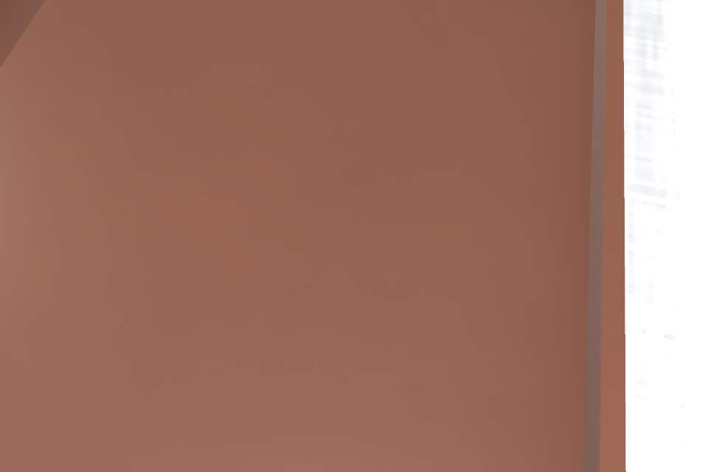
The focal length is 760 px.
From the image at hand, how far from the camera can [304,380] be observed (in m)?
0.22

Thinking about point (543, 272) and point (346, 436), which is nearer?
point (346, 436)

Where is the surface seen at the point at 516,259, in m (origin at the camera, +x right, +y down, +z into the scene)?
(0.053, 0.008, 0.246)

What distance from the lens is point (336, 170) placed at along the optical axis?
263 mm

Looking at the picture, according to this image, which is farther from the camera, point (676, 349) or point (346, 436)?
point (676, 349)

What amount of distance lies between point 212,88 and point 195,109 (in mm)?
12

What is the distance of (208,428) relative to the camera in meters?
0.21

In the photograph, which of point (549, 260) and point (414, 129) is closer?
point (549, 260)

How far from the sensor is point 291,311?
0.23m

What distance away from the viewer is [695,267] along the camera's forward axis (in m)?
0.25

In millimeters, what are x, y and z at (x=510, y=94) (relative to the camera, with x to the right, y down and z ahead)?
(59, -54, 288)

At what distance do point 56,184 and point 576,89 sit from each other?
19.2 centimetres

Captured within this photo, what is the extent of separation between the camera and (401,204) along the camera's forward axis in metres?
0.26

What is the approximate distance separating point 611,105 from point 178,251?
0.513 feet

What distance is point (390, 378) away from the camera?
0.723 feet

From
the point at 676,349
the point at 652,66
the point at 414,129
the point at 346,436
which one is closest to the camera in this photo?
the point at 346,436

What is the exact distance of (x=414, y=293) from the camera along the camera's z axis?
0.24 metres

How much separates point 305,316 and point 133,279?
5.5cm

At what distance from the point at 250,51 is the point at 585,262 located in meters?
0.15

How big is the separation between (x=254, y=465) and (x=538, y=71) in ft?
0.60

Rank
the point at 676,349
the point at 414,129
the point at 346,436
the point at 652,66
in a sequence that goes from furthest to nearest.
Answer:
the point at 652,66
the point at 414,129
the point at 676,349
the point at 346,436

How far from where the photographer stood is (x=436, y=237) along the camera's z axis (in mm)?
249

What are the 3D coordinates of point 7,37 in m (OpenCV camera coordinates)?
(-0.132, -0.076, 0.291)
